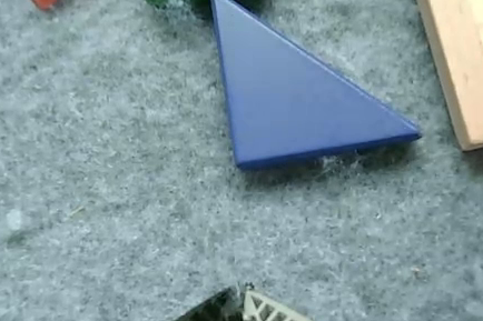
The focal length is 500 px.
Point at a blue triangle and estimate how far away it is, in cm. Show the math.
Position in the image: (293, 98)
Opposite edges: (242, 169), (317, 59)
Apparent size = sqrt((317 - 242)^2 + (169 - 59)^2) = 133 px
Real size: about 3.3 cm
Distance from the camera = focal length * real size / apparent size = 500 * 3.3 / 133 = 12.4 cm
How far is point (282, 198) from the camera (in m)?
0.135
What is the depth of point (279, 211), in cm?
13.5
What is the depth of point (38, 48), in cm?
14.3
